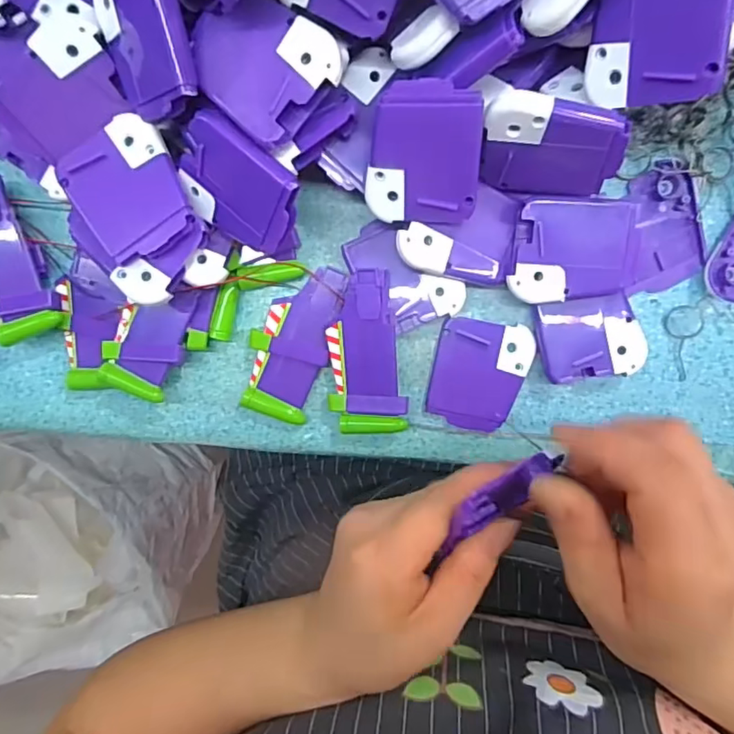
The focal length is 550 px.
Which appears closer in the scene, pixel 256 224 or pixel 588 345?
pixel 256 224

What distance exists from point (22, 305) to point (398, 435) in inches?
8.86

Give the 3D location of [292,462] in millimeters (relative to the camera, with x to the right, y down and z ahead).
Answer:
(-64, 81, 470)

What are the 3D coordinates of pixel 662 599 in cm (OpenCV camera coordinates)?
(10.5, 8.3, 19.5)

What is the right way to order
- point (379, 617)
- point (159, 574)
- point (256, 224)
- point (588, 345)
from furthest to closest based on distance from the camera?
1. point (159, 574)
2. point (588, 345)
3. point (256, 224)
4. point (379, 617)

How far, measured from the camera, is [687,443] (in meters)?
0.196

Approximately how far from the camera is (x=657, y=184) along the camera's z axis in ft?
0.951

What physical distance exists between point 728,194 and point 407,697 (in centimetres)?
30.1

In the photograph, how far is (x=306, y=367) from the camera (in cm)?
31.2

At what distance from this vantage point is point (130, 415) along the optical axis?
33.0 centimetres

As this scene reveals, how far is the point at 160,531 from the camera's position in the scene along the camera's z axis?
2.335ft

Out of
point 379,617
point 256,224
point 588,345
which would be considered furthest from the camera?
point 588,345

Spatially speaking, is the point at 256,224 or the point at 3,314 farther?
the point at 3,314

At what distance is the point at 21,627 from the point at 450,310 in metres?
0.854

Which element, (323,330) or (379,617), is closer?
(379,617)

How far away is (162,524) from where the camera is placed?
71.6cm

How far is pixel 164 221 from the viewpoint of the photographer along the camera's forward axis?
26.1 centimetres

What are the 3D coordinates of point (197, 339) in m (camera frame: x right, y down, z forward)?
(-0.096, -0.015, 0.311)

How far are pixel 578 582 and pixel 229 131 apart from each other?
0.242m

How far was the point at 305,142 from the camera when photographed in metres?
0.256

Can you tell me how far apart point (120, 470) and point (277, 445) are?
475 mm

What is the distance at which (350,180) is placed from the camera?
0.276 m

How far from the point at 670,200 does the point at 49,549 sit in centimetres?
82.2
